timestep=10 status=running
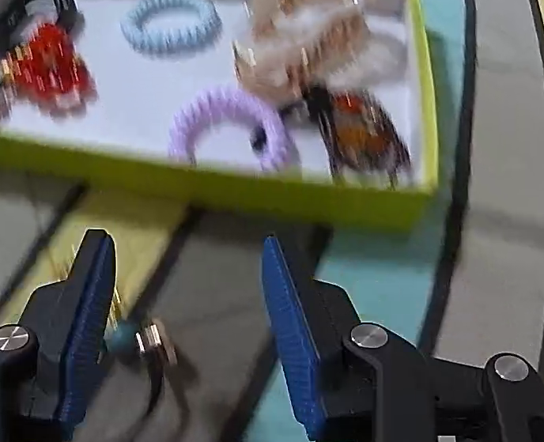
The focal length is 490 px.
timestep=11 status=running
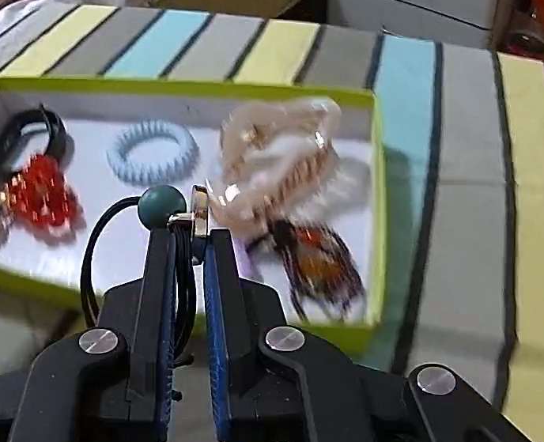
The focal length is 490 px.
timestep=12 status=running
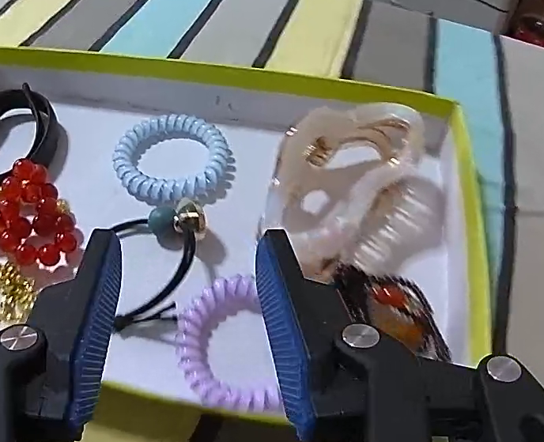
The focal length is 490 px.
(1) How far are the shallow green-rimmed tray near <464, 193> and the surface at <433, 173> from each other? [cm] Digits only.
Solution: 3.7
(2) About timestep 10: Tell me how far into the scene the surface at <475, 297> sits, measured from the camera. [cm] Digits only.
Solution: 17.8
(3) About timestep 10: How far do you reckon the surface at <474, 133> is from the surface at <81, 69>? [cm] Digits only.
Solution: 19.9
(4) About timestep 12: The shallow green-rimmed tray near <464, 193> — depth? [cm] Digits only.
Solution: 20.1
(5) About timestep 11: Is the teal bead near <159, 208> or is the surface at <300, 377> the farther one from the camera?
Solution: teal bead near <159, 208>
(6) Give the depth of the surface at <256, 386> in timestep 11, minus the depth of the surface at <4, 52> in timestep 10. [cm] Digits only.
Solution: -15.4
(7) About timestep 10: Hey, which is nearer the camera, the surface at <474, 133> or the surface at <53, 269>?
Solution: surface at <53, 269>
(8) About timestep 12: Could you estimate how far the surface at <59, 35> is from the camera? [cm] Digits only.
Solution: 28.9
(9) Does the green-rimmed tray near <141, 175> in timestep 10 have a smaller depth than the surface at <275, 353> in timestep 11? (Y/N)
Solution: N
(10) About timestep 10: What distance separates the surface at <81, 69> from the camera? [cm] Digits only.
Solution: 22.5
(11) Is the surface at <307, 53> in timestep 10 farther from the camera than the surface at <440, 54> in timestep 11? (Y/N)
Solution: N
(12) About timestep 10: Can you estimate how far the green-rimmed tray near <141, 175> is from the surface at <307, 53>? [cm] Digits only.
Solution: 8.8
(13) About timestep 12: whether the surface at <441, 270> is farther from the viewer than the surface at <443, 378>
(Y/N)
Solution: Y
